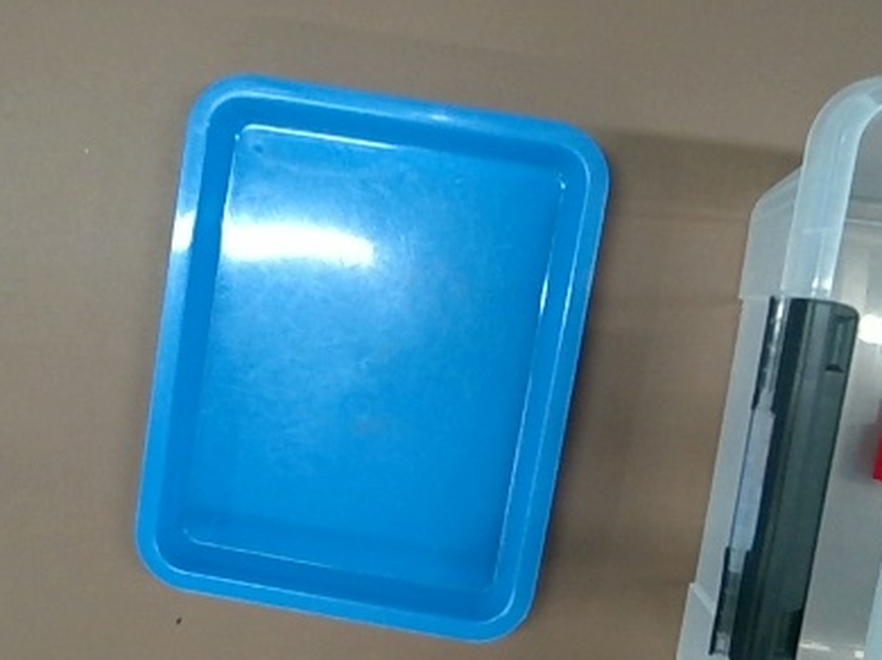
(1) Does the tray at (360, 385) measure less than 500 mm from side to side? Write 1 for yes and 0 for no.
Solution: 1
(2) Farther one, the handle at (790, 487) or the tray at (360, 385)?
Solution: tray
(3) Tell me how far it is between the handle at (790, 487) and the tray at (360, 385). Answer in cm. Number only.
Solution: 28.0
